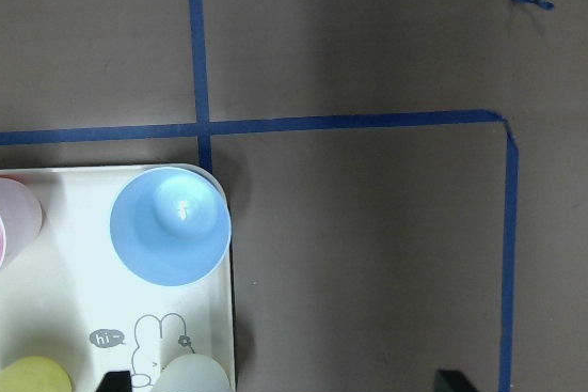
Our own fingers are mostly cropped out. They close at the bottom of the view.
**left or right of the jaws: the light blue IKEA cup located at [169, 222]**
Left!

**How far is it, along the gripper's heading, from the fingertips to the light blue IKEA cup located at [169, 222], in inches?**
Still 9.2 in.

